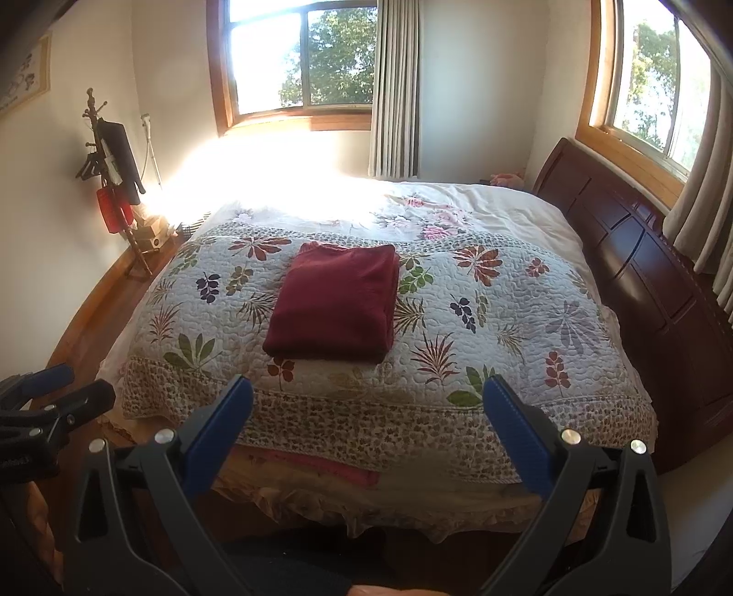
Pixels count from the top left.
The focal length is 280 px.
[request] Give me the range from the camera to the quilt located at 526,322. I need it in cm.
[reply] 62.2 cm.
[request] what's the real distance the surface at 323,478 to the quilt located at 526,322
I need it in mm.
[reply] 617 mm.
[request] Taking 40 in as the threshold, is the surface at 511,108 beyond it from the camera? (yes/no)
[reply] Yes.
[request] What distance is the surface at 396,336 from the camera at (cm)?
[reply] 51.5 cm.
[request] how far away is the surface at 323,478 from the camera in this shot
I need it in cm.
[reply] 55.4 cm.
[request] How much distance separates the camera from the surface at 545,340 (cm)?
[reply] 56.5 cm.
